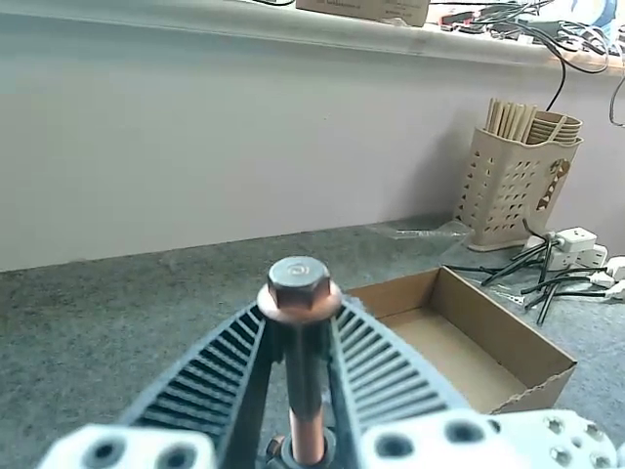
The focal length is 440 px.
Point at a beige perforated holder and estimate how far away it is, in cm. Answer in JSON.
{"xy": [513, 181], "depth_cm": 59.5}
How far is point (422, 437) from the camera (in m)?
0.07
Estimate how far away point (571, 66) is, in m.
0.67
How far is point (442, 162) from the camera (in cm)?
67.2
